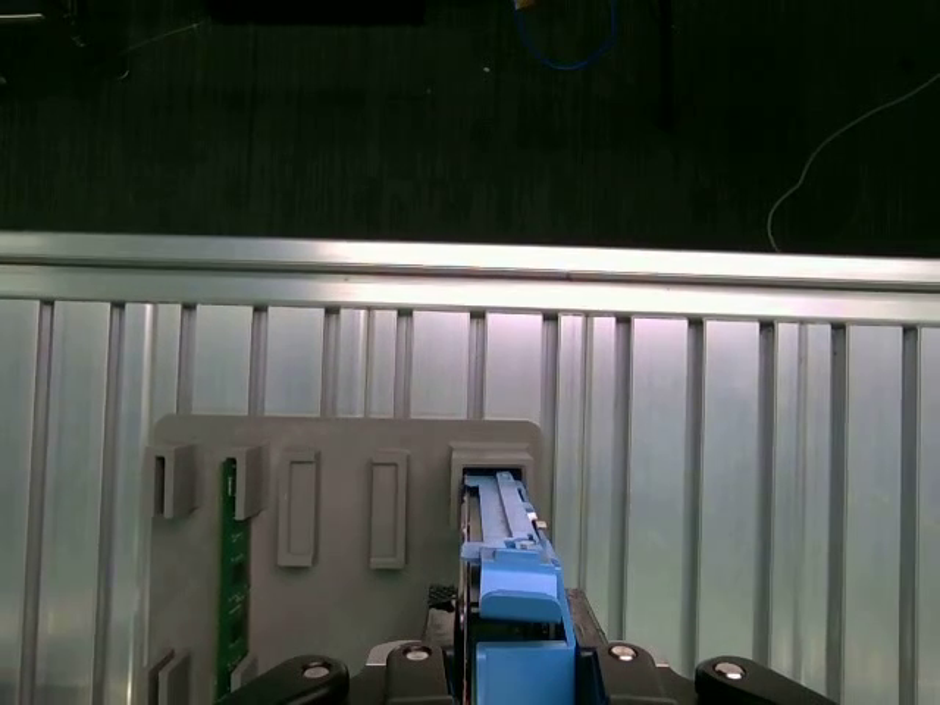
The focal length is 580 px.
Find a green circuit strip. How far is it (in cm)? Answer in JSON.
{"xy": [237, 532], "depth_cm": 29.1}
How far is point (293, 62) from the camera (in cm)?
111.0
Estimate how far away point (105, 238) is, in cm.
31.5
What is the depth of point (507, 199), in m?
1.096
